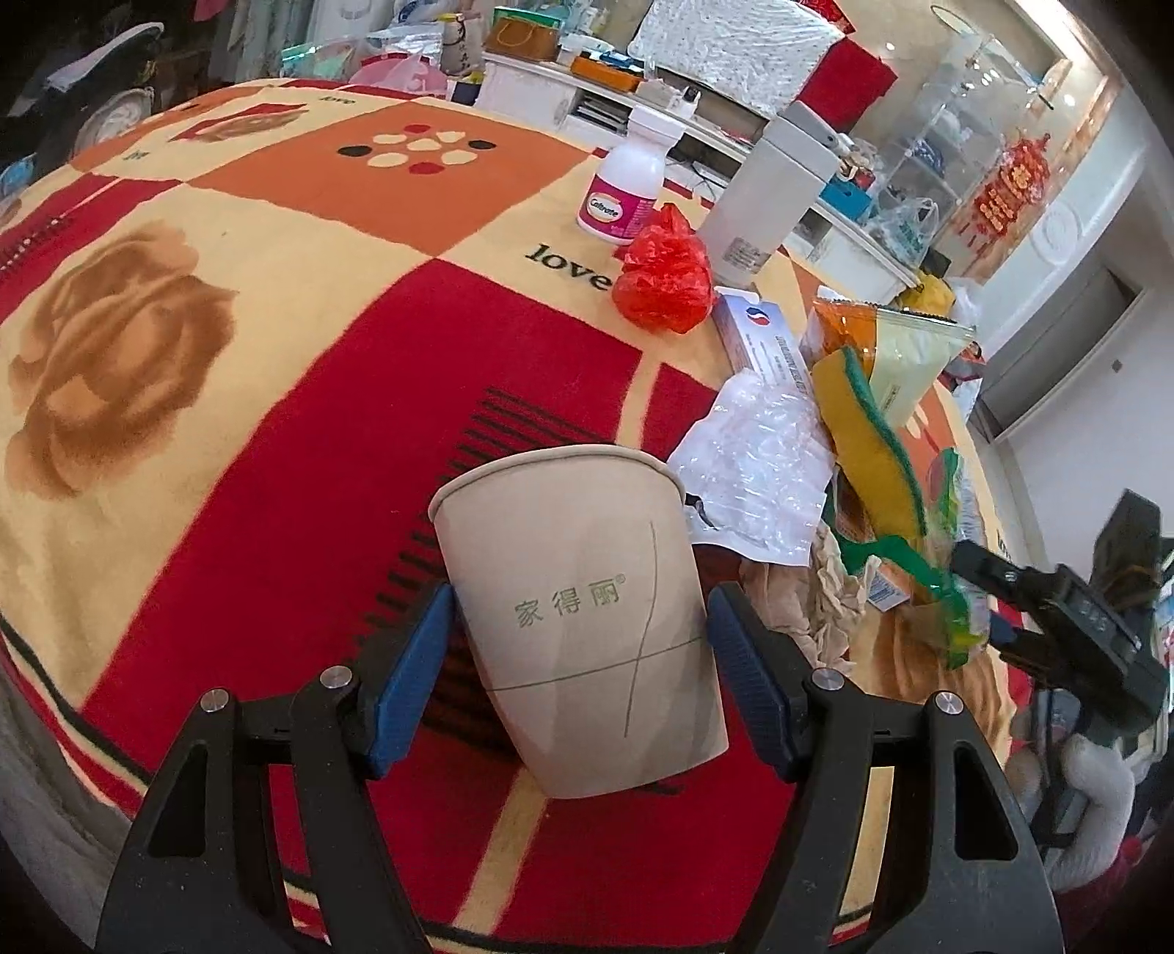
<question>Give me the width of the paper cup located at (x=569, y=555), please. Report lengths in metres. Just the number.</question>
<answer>0.061</answer>
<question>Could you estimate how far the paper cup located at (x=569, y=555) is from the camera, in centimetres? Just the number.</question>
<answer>10.3</answer>
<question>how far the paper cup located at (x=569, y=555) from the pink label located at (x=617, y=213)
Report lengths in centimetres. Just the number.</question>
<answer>27.8</answer>
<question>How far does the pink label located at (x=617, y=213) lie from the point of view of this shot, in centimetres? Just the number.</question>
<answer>28.5</answer>
